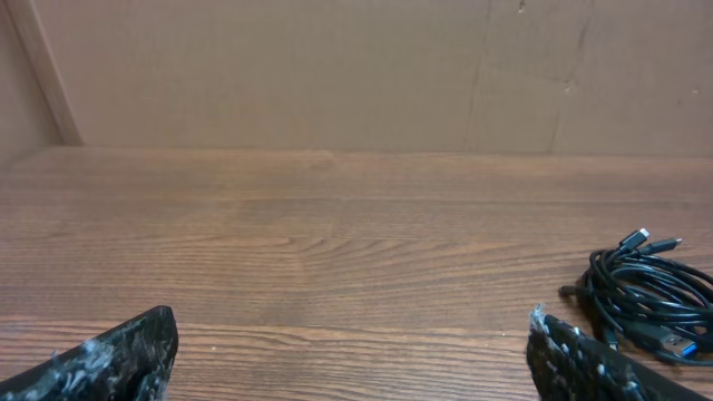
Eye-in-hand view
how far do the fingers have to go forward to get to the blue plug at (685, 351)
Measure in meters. 0.122 m
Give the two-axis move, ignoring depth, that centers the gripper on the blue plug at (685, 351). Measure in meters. Right 0.246 m, down 0.146 m
